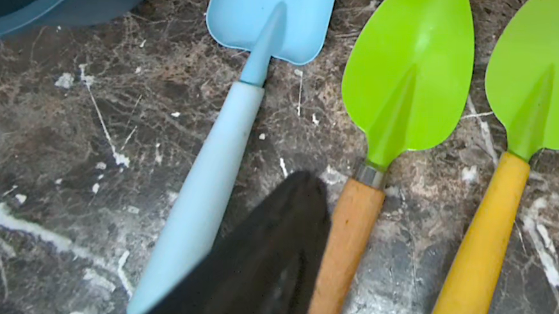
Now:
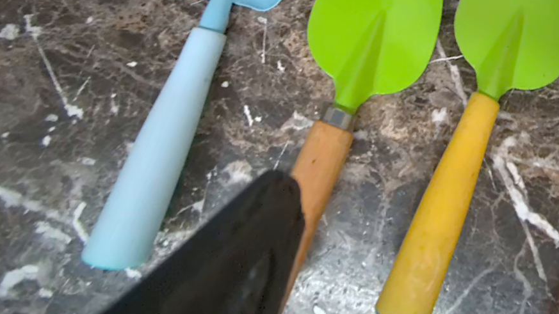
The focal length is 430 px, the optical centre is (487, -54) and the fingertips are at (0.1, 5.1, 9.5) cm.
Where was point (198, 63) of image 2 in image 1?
[238, 116]
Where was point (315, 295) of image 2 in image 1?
out of view
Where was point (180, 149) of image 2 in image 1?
[220, 202]
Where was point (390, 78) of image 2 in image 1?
[421, 134]
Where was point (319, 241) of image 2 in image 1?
[351, 300]
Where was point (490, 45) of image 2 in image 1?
[521, 102]
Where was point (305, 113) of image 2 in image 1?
[338, 167]
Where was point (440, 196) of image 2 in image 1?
[471, 258]
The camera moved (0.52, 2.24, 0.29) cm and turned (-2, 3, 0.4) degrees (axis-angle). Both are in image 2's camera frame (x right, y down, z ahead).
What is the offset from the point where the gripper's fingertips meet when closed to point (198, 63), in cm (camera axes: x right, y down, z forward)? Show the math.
Same point in image 1: (238, 116)
Lens distortion: small, but non-square pixels can throw off triangulation
Depth ≈ 22.6 cm
Right of the camera ≈ -15.2 cm
Down from the camera ≈ 5.8 cm
Offset = (right, down, depth) - fingertips = (-15.2, 5.8, 22.6) - (0.1, 5.1, 9.5) = (-15.3, 0.7, 13.1) cm
If I closed now, would that point be between the fingertips? no
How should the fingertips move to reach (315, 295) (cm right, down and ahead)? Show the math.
Same point in image 1: out of view, so can't triangulate
Depth ≈ 22.2 cm
Right of the camera ≈ -8.9 cm
Down from the camera ≈ 16.9 cm
Offset = (right, down, depth) - fingertips = (-8.9, 16.9, 22.2) - (0.1, 5.1, 9.5) = (-9.0, 11.8, 12.7) cm
If I closed now, would that point be between the fingertips? no
